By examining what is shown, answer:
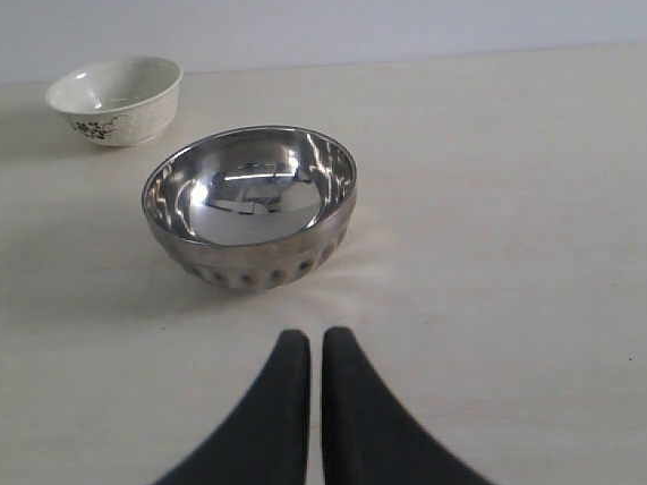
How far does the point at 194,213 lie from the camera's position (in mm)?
367

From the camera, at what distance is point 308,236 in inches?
12.22

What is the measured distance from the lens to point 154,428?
0.975 ft

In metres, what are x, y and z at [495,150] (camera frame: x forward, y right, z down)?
(0.481, 0.148, -0.080)

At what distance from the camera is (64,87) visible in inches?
20.49

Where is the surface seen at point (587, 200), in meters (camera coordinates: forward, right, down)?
(0.418, 0.195, -0.032)

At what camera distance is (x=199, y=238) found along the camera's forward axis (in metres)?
0.358

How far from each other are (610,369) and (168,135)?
42.6 cm

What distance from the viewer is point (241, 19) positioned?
2.035 feet

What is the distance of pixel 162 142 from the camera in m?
0.536

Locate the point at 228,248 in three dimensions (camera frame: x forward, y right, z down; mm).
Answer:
(299, -51, 3)

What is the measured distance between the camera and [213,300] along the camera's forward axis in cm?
36.6

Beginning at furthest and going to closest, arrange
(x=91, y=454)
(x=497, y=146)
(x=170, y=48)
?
(x=170, y=48)
(x=497, y=146)
(x=91, y=454)

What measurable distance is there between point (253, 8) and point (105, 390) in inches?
17.88

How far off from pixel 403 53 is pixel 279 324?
42.1 cm

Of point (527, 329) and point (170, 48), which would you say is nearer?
point (527, 329)

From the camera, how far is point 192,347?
1.107 feet

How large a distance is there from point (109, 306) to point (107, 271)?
3.7 centimetres

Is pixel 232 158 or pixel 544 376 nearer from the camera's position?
pixel 544 376

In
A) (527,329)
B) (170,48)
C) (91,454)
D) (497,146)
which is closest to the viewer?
(91,454)

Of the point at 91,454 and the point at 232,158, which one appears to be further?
the point at 232,158

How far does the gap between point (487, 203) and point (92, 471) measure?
311 millimetres

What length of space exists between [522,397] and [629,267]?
129mm
